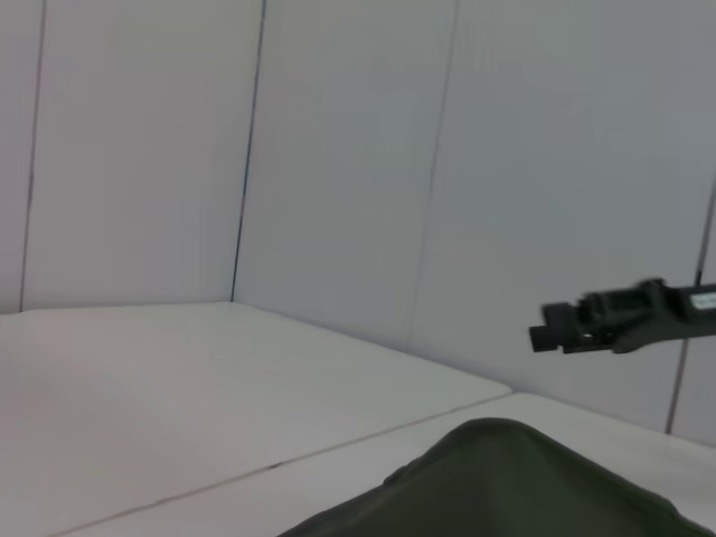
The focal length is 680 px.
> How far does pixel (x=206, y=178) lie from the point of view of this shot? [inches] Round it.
44
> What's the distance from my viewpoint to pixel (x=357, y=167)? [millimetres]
1058
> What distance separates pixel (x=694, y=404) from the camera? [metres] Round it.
0.79
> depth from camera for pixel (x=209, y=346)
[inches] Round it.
35
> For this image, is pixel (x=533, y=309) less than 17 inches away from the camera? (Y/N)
N
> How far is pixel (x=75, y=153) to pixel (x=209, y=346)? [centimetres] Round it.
34
